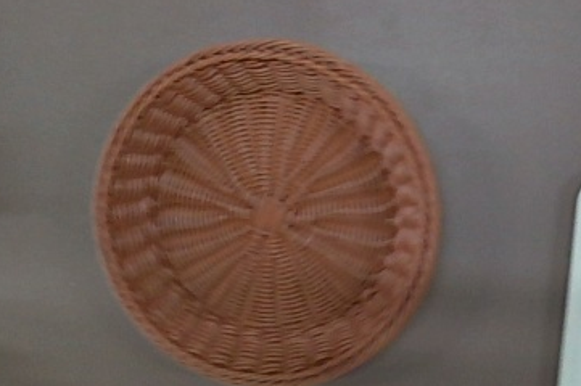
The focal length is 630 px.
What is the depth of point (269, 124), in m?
0.544
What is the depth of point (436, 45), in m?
0.537
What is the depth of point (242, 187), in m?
0.556
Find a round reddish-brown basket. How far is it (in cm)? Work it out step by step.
Location: (267, 193)
Opposite edges: (95, 213), (438, 213)
Size in pixels = 438 - 95 = 343 px
True size: about 28.9 cm
Depth = focal length * true size / size in pixels = 630 * 28.9 / 343 = 53.1 cm
